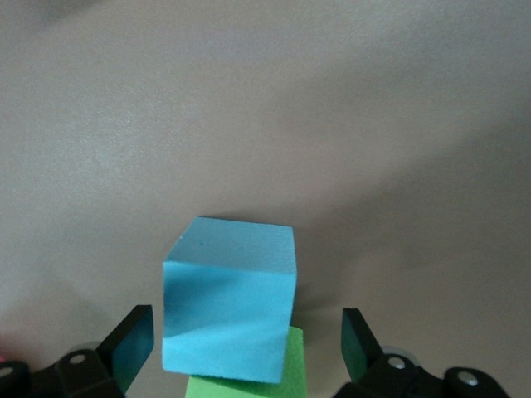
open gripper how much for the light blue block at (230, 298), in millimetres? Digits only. 57
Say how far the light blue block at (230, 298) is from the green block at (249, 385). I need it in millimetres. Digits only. 53
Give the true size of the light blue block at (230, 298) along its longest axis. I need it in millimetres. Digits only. 81
